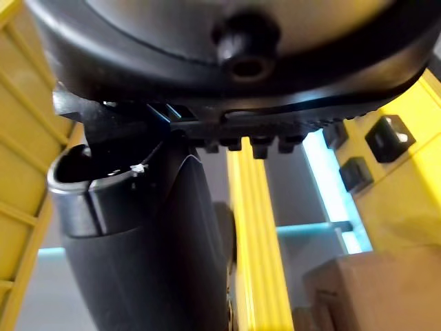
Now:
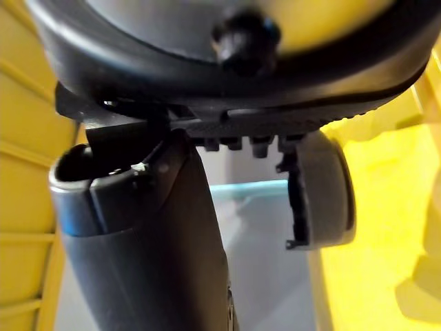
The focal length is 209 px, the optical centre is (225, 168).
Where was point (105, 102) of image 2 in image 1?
on the gripper
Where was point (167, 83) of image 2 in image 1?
on the gripper
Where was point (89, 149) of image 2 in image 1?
on the gripper
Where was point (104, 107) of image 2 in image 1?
on the gripper
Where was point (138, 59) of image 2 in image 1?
moved
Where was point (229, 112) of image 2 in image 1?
on the gripper
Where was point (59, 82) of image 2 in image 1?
on the gripper
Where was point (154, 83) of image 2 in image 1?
on the gripper
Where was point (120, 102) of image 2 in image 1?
on the gripper
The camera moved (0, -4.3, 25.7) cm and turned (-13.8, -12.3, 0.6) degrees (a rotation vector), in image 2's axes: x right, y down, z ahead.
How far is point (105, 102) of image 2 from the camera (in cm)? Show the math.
In image 1: it moves with the camera, so can't triangulate
Estimated depth ≈ 6.5 cm
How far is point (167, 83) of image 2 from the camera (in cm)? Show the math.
In image 1: it moves with the camera, so can't triangulate
Estimated depth ≈ 5.9 cm
